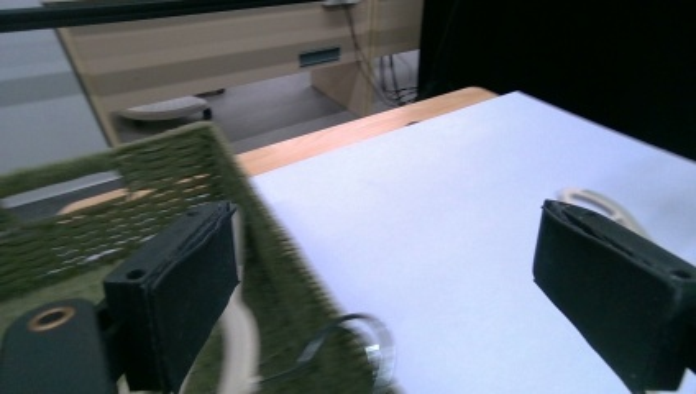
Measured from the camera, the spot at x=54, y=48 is 1052 millimeters away.
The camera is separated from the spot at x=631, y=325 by 67 millimeters.
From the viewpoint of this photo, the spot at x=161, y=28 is 1204 millimeters away.
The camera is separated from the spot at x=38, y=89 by 1079 millimeters.
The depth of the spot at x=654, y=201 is 453 millimeters.
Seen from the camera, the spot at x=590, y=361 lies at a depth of 288 millimeters.
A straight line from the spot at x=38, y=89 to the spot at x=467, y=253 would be 1338 millimeters long.
